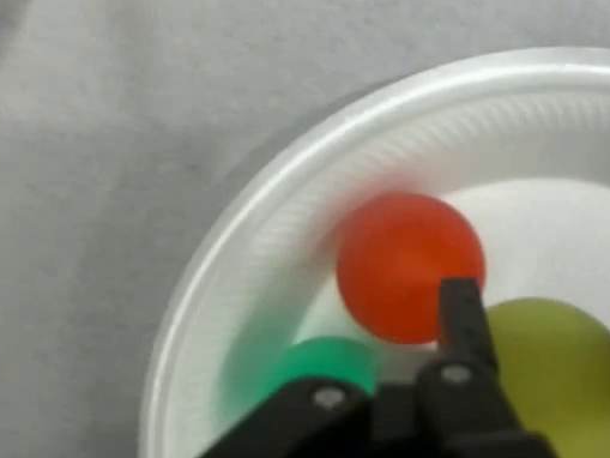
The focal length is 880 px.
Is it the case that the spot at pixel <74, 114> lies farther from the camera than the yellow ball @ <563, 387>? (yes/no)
yes
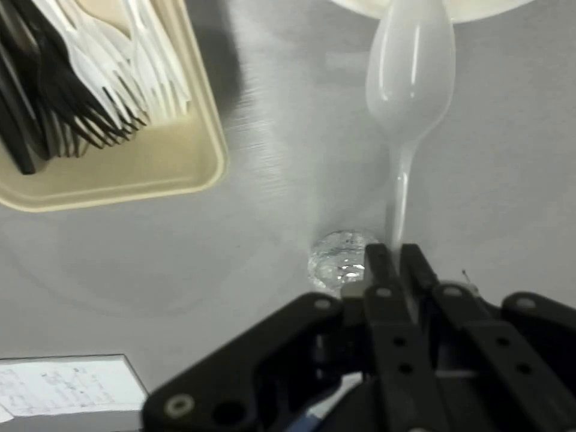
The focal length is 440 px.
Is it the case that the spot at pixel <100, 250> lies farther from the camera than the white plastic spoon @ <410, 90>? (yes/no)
yes
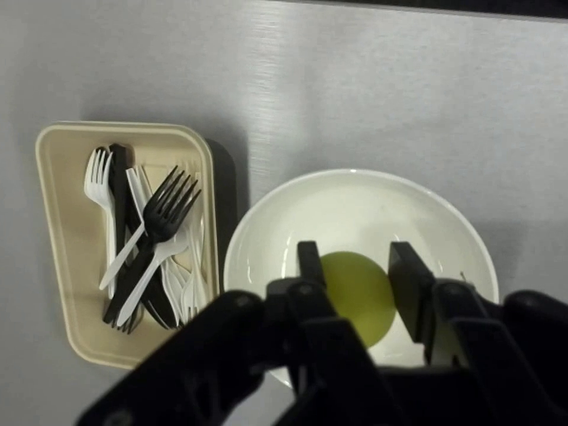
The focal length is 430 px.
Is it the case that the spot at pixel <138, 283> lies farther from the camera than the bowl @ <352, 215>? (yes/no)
yes
